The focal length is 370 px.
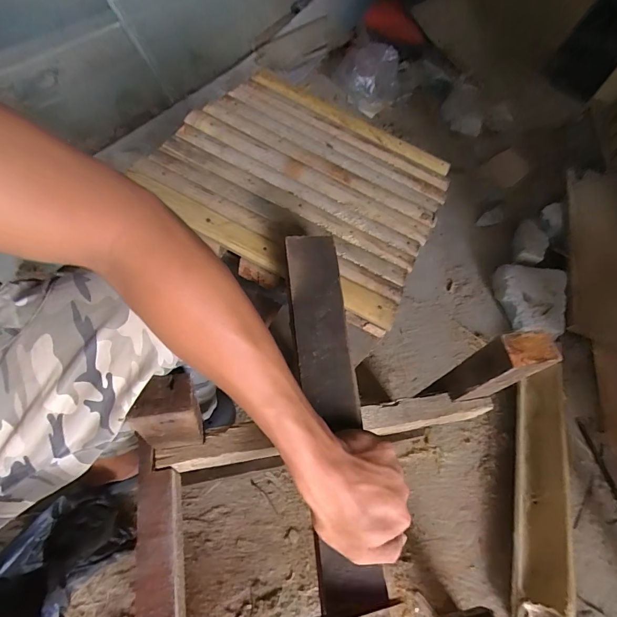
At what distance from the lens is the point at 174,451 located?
0.434 metres

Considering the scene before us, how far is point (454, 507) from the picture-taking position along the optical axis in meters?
0.723

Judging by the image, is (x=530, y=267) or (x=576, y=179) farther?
(x=576, y=179)

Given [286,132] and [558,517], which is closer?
[286,132]

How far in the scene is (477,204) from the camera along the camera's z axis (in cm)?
122.7

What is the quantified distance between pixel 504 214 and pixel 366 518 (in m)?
1.177

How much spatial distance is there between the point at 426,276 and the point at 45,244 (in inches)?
36.62

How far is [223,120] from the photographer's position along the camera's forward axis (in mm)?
539

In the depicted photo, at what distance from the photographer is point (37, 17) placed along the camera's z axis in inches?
32.69

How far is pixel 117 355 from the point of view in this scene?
30.1cm

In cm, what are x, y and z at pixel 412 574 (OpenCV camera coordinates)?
(18.3, 46.8, 65.3)

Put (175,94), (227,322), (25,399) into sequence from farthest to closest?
(175,94) > (25,399) > (227,322)

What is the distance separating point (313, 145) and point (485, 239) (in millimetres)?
792

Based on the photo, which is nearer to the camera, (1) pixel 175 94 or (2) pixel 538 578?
(2) pixel 538 578

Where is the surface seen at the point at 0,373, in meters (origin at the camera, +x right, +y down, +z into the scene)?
(-0.241, 0.051, 0.289)

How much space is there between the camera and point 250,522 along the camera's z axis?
65.5cm

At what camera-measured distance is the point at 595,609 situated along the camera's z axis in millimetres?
670

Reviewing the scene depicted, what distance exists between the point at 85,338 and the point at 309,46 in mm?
1726

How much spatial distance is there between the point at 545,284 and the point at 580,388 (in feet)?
0.920

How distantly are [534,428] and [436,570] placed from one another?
1.200ft

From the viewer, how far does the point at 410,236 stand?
53.0 cm

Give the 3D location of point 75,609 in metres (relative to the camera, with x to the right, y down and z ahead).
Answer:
(-0.350, 0.453, 0.557)

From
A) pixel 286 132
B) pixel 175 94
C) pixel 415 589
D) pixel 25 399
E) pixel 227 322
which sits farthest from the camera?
pixel 175 94
